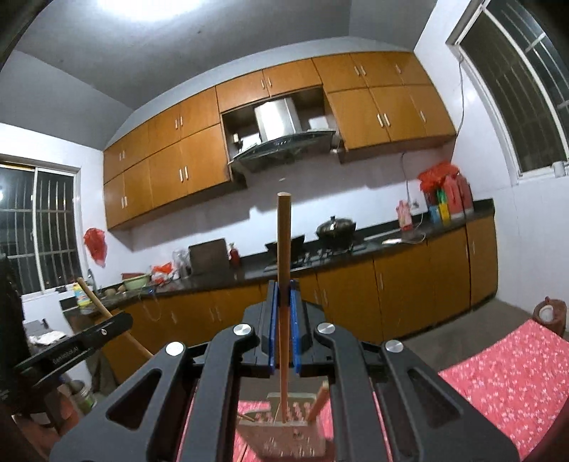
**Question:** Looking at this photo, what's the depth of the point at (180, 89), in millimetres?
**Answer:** Close to 1728 millimetres.

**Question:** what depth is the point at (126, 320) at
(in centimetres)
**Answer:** It's roughly 15.5 centimetres from the lens.

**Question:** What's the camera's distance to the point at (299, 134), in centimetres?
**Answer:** 144.5 centimetres, roughly.

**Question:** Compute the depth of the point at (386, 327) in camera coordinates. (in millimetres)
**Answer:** It's about 1283 millimetres away.

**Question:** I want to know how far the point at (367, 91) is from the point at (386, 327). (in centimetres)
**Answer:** That's roughly 180.7 centimetres.

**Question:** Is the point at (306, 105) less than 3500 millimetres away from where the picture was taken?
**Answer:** Yes.

